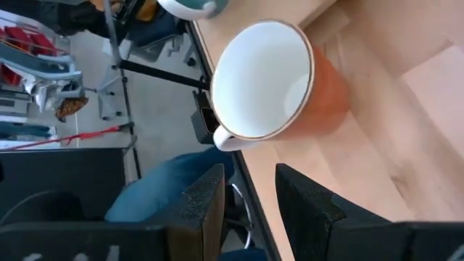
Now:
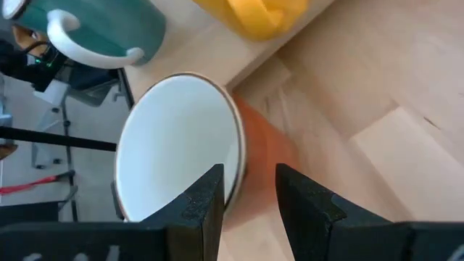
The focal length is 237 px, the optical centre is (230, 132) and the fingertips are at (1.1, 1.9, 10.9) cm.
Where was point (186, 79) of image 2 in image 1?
[270, 24]
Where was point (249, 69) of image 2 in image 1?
[312, 17]
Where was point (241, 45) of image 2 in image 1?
out of view
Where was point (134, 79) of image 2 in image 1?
[206, 30]
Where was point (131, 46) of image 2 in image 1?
[207, 0]
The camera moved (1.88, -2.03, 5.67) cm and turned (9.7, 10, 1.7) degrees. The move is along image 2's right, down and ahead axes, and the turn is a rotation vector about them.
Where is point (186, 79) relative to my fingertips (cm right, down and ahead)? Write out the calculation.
Same point in image 1: (270, 24)
Lens distortion: small
Without the rotation = (270, 24) rotated by (-9.7, -10, -1.7) degrees = (225, 70)
Parallax in x = 225 - 186 = 39 px
Pixels from centre = 225 - 230 = -5 px
Depth = (focal length * move right - pixels from centre * move ahead) / parallax = (237 * 1.88 - (-5) * 5.67) / 39 = (445.56 - (-28.35)) / 39 = 473.91 / 39 = 12.2 cm
Right of the camera = (x - centre x) * depth / focal length = (186 - 230) * 12.2 / 237 = -2.3 cm
Down from the camera = (y - centre y) * depth / focal length = (79 - 132) * 12.2 / 237 = -2.7 cm
Offset = (right, down, depth) - fingertips = (-2.3, -2.7, 12.2) - (1.1, 1.9, 10.9) = (-3.4, -4.6, 1.3) cm
Would the fingertips close on that exact spot? no
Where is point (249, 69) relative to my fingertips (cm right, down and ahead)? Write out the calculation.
Same point in image 1: (312, 17)
Lens distortion: small
Without the rotation = (312, 17) rotated by (-9.7, -10, -1.7) degrees = (262, 65)
Parallax in x = 262 - 249 = 13 px
Pixels from centre = 262 - 230 = 32 px
Depth = (focal length * move right - pixels from centre * move ahead) / parallax = (237 * 1.88 - 32 * 5.67) / 13 = (445.56 - 181.44) / 13 = 264.12 / 13 = 20.3 cm
Right of the camera = (x - centre x) * depth / focal length = (249 - 230) * 20.3 / 237 = 1.6 cm
Down from the camera = (y - centre y) * depth / focal length = (69 - 132) * 20.3 / 237 = -5.4 cm
Offset = (right, down, depth) - fingertips = (1.6, -5.4, 20.3) - (1.1, 1.9, 10.9) = (0.5, -7.3, 9.4) cm
Would the fingertips close on that exact spot? no
